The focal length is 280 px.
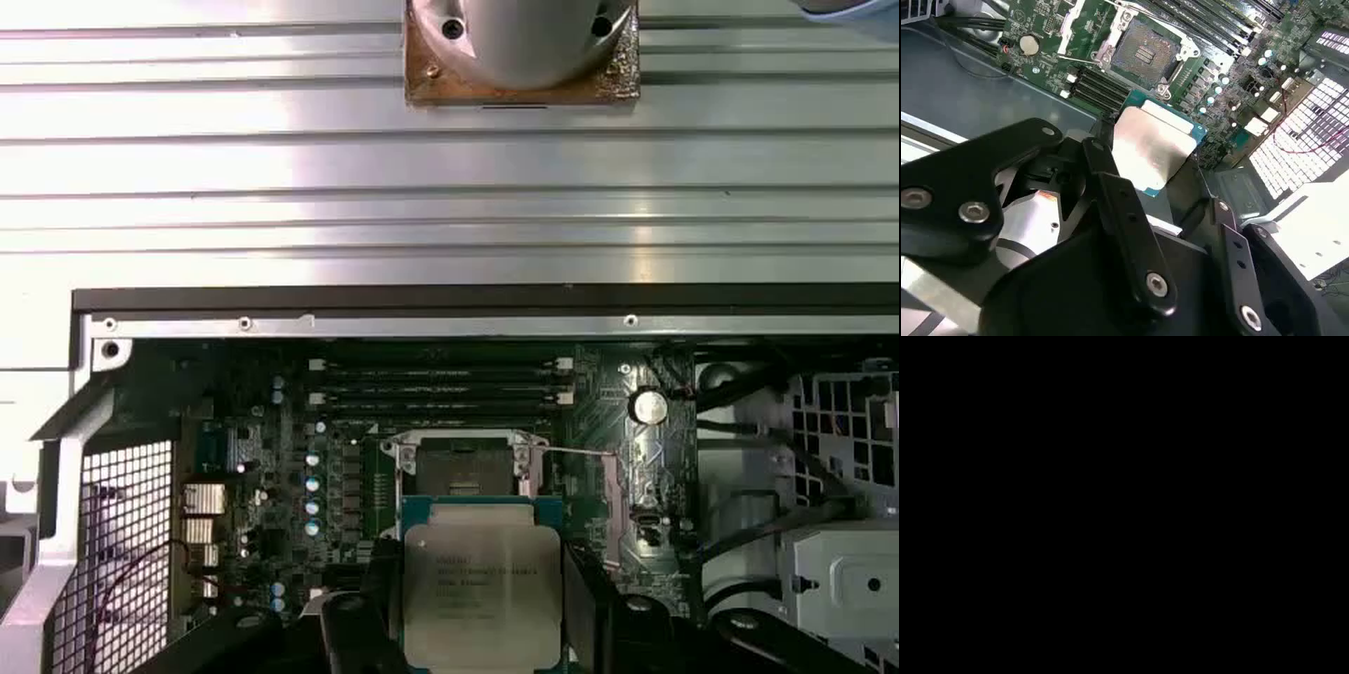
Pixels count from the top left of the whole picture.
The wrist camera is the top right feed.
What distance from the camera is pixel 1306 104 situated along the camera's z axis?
0.922ft

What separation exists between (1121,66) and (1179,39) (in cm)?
6.6

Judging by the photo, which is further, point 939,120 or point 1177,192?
point 939,120

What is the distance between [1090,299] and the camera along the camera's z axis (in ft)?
0.202

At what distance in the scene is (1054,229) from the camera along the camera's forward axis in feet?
1.446

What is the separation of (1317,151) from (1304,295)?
8.14 inches

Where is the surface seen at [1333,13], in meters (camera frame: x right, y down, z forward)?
(0.200, -0.147, 0.263)

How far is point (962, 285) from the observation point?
0.192 feet

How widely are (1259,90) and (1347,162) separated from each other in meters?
0.129

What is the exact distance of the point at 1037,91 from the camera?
0.319 metres

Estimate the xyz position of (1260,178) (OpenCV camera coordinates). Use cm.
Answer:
(14.7, 1.3, 30.0)

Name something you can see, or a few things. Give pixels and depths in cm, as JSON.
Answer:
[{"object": "flat silver-topped chip", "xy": [1153, 147], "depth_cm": 14.7}]

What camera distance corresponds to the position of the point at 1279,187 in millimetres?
270

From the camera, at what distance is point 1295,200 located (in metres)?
0.239

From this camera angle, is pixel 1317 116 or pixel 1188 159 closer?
pixel 1188 159

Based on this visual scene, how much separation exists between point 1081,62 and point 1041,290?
287 millimetres

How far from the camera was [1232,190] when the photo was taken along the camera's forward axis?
0.981 ft
